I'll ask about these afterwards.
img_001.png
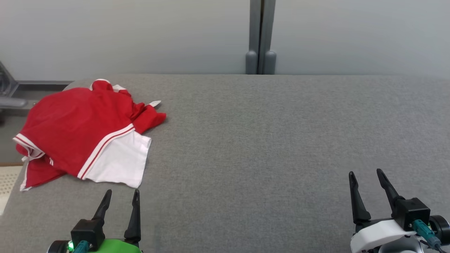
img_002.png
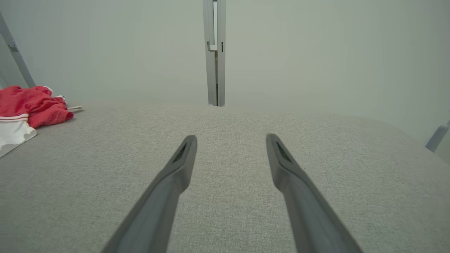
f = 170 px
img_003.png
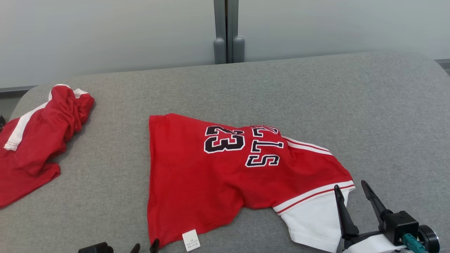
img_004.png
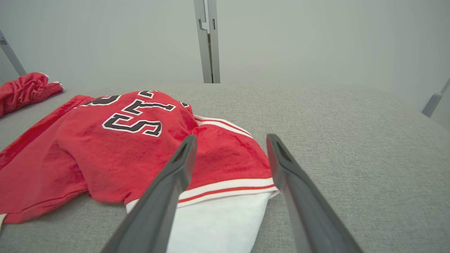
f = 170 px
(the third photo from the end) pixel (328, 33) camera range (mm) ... 593
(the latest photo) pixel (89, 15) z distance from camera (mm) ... 688
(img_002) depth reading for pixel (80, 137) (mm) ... 330
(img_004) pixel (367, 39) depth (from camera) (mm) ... 618
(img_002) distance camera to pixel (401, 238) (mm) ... 183
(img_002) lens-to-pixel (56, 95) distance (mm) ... 927
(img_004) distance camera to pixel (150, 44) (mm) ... 729
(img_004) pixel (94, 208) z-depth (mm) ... 192
